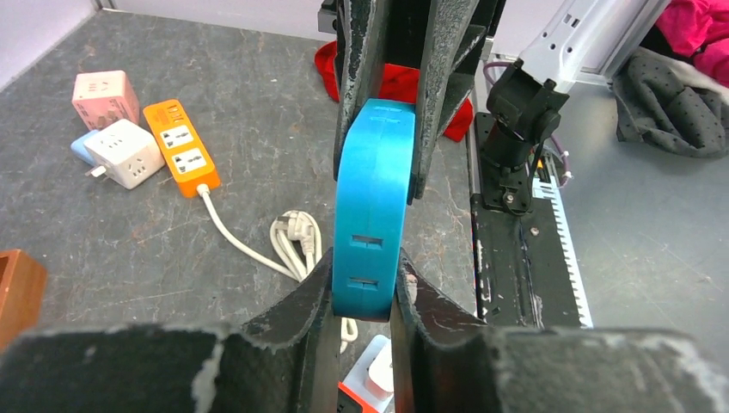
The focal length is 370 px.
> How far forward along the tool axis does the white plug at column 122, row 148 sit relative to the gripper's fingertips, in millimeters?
252 millimetres
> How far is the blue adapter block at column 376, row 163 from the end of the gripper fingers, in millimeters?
72 millimetres
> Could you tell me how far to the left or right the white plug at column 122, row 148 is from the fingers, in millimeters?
left 289 millimetres
